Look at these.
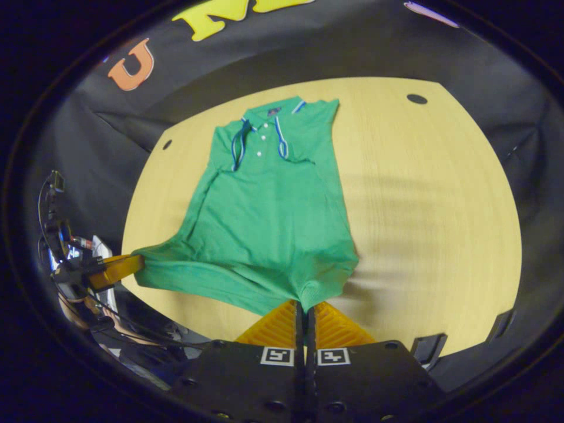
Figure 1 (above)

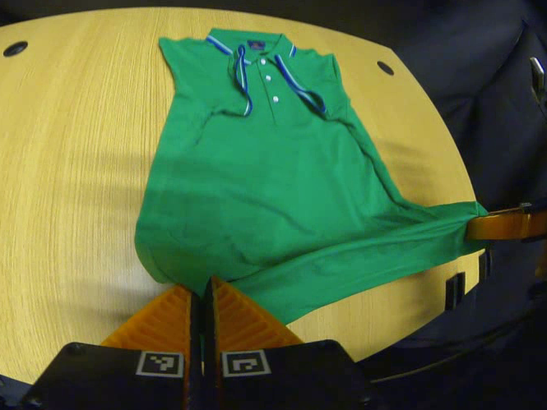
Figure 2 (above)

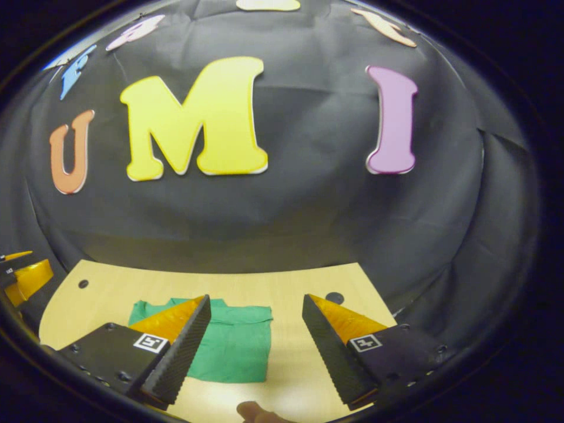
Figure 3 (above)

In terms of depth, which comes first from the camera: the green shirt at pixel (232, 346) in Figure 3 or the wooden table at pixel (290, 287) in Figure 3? the green shirt
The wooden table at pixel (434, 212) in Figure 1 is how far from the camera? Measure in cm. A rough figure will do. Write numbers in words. twenty-two centimetres
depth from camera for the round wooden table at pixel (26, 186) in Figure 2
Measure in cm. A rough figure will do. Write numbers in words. twenty centimetres
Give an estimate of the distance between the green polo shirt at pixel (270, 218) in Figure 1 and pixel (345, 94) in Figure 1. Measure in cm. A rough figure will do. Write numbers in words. forty-one centimetres
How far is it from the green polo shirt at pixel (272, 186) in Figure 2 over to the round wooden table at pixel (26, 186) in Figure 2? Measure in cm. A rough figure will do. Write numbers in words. thirty centimetres
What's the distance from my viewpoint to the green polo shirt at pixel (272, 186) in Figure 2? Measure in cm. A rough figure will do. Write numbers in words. thirty-one centimetres
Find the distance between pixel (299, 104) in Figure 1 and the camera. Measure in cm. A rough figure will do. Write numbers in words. forty centimetres
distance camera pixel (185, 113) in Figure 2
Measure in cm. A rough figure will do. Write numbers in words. thirty centimetres
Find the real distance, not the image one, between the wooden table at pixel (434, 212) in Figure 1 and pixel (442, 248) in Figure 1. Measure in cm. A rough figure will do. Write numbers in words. seven centimetres
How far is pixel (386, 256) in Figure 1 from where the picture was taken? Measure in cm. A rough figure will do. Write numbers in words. twenty-three centimetres
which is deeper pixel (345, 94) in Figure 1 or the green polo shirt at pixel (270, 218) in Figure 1 pixel (345, 94) in Figure 1
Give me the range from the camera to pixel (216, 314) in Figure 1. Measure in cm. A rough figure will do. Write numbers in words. twenty-nine centimetres
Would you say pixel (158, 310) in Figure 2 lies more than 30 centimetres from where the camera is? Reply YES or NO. NO
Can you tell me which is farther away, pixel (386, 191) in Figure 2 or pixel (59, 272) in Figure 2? pixel (386, 191) in Figure 2
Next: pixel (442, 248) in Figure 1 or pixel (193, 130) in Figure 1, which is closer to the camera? pixel (442, 248) in Figure 1
